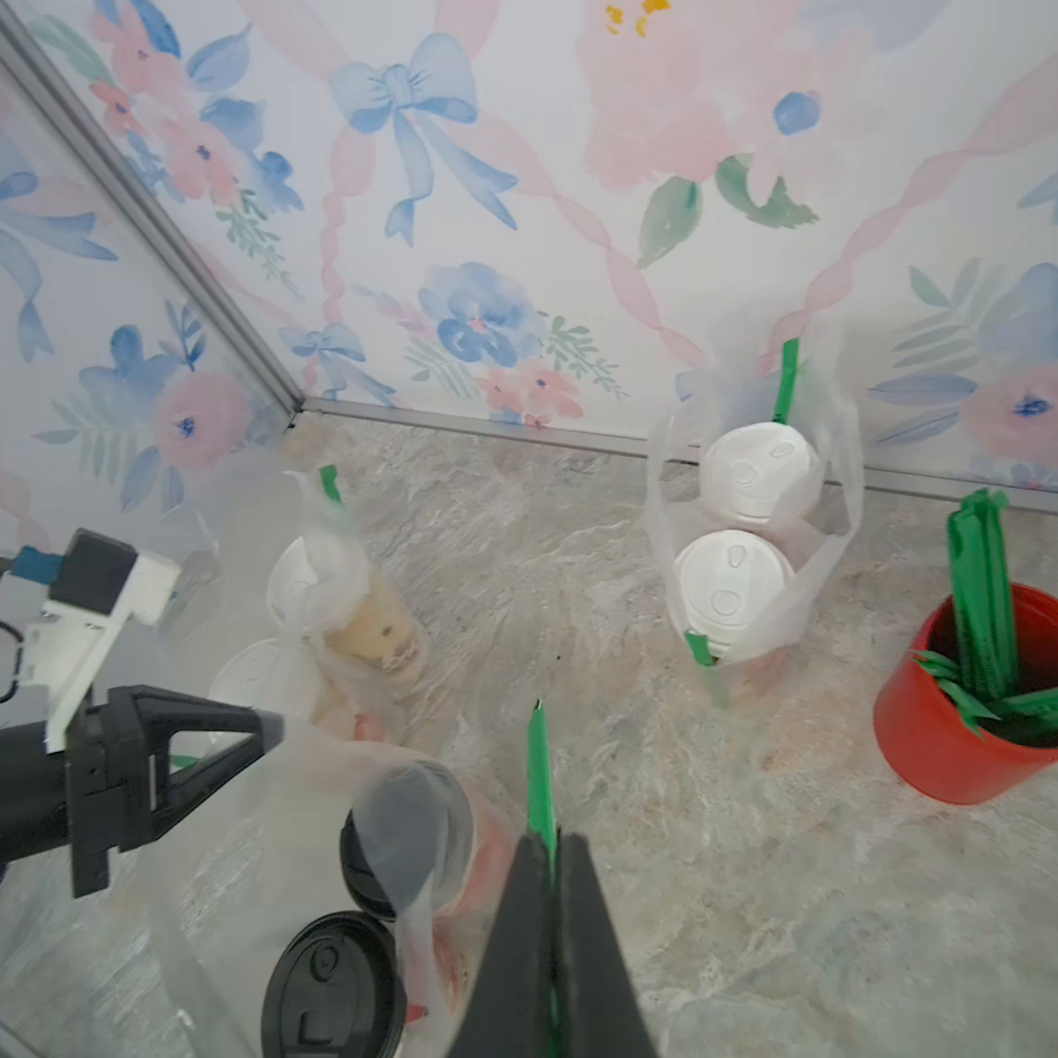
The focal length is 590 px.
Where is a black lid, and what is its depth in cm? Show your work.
Position in the image: (334, 1008)
Edges: (269, 984), (401, 984)
Size in the image = 401 - 269 = 132 px
Real size ≈ 7.8 cm
Distance from the camera = focal length × real size / size in the image = 590 × 7.8 / 132 = 34.9 cm
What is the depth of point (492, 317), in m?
0.676
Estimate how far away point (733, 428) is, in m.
0.481
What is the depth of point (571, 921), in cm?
7.3
